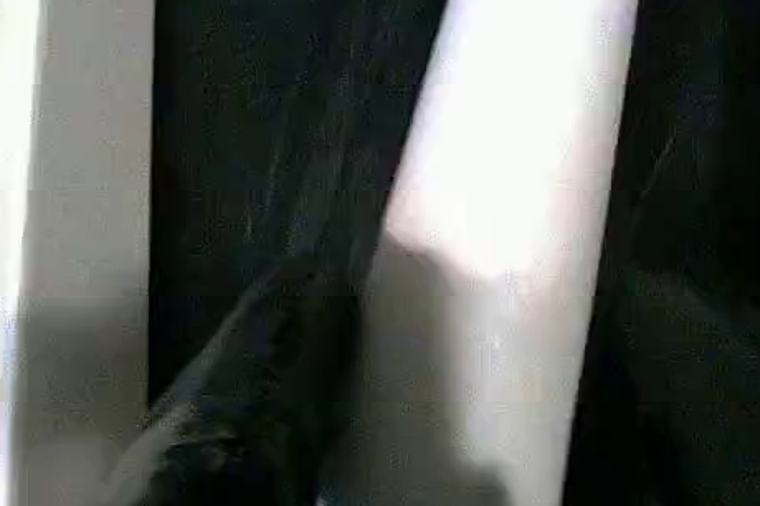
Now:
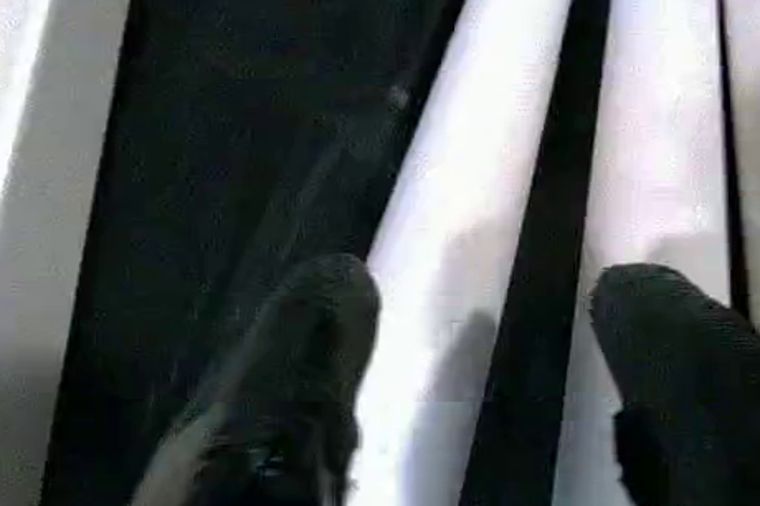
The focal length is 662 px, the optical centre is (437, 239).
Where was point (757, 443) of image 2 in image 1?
on the gripper
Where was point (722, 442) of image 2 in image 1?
on the gripper
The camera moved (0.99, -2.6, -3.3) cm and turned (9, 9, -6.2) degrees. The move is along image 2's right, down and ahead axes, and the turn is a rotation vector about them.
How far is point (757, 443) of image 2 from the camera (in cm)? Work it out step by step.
In image 1: it moves with the camera, so can't triangulate
Estimated depth ≈ 6.8 cm
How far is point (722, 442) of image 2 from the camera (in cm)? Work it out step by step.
In image 1: it moves with the camera, so can't triangulate
Estimated depth ≈ 7.2 cm
